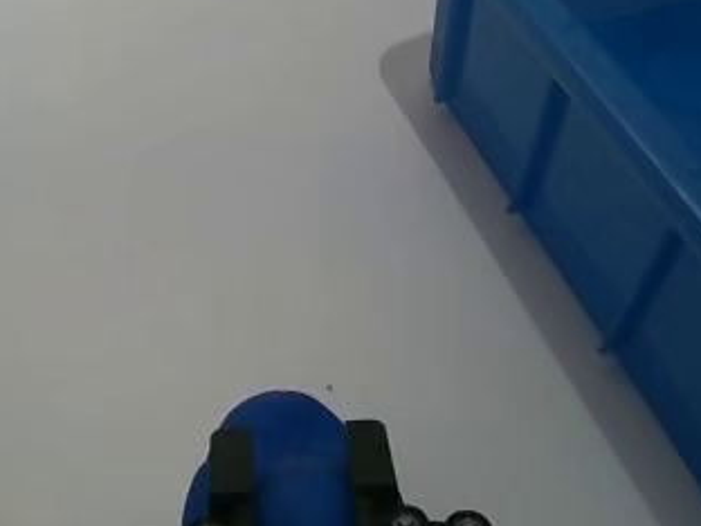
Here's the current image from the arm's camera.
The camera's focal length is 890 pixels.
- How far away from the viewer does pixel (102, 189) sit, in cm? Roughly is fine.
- 25 centimetres
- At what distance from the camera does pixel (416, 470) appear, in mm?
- 215 millimetres
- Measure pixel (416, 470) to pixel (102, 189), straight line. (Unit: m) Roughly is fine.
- 0.11 metres
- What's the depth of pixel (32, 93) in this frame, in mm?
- 265 millimetres
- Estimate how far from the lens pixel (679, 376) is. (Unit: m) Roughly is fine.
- 0.21 metres
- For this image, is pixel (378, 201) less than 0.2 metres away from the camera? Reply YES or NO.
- NO
